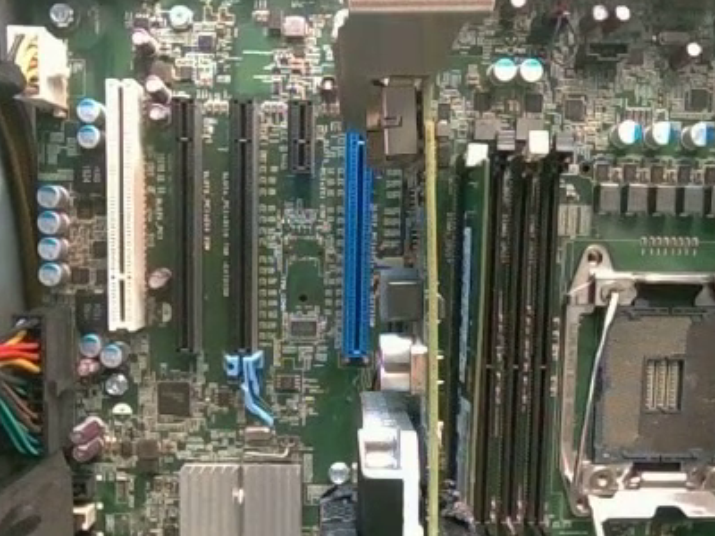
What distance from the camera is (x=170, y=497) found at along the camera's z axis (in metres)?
0.260

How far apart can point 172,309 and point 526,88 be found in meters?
0.151

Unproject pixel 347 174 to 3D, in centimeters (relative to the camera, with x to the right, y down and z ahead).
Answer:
(-0.4, -3.3, 25.3)

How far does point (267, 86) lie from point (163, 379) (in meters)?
0.113

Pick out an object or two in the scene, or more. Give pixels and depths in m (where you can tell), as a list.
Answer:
- gpu [392,474]
- board [236,511]: 0.256 m

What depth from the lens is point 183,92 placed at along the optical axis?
10.00 inches

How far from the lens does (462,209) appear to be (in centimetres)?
25.2

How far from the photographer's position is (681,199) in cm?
25.6

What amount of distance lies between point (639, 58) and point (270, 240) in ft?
0.488

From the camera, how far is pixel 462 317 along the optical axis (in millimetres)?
250

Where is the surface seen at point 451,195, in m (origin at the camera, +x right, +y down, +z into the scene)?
(0.034, -0.026, 0.257)

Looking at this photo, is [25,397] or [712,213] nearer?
[25,397]

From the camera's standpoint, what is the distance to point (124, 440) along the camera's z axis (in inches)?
10.17

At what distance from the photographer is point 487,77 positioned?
25.6 centimetres

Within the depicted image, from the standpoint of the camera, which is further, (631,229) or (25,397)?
(631,229)

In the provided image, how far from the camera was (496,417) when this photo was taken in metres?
0.259

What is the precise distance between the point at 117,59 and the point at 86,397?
12.2 centimetres
